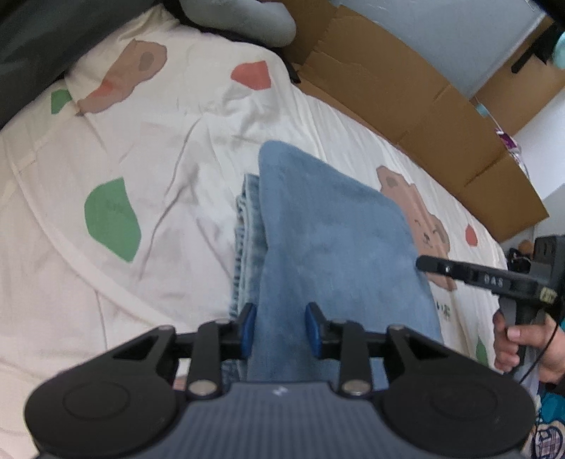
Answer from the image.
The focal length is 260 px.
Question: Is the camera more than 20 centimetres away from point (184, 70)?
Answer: Yes.

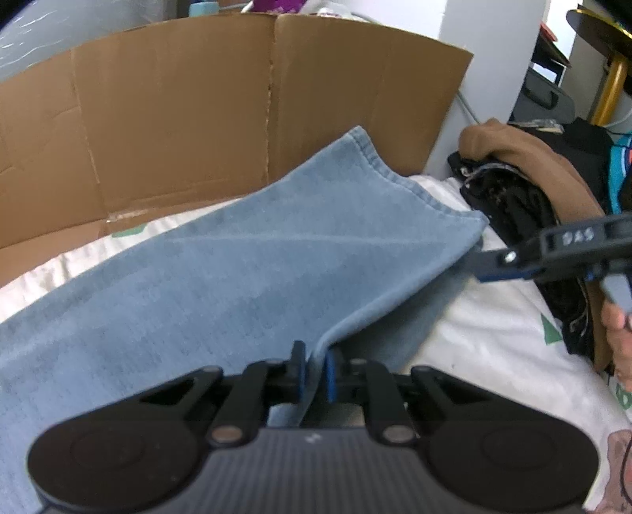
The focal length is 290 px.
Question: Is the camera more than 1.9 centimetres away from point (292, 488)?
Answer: Yes.

